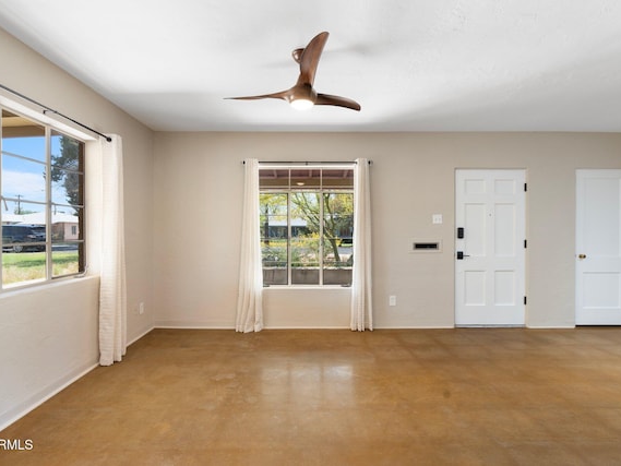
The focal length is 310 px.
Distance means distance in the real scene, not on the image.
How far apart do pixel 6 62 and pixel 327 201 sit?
3268 millimetres

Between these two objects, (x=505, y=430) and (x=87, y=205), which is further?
(x=87, y=205)

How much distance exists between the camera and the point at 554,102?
10.5ft

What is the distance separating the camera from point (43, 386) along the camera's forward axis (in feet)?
7.56

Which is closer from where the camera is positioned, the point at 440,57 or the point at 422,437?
the point at 422,437

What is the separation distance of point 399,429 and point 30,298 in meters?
2.77

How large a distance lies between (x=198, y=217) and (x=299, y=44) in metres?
2.67

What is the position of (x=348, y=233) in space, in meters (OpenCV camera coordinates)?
(0.52, 0.00, 4.24)

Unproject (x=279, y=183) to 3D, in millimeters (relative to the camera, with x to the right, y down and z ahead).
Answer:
(-424, -677, 4218)

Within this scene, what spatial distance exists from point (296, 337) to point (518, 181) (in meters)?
3.61

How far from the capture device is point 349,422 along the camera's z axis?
6.92ft

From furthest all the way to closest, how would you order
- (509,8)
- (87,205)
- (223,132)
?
1. (223,132)
2. (87,205)
3. (509,8)

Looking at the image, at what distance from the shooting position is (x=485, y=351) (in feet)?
11.0

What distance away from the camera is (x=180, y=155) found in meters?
4.12

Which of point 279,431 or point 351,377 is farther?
point 351,377

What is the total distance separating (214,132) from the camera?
13.5 feet

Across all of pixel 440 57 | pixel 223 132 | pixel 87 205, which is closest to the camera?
pixel 440 57

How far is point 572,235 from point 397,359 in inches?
121

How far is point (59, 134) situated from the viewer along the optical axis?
261 centimetres

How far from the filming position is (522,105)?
3289mm

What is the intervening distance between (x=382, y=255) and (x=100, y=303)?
3264 millimetres

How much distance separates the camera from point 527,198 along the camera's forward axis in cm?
420

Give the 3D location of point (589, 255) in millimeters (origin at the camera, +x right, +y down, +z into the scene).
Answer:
(3742, 307, 4208)
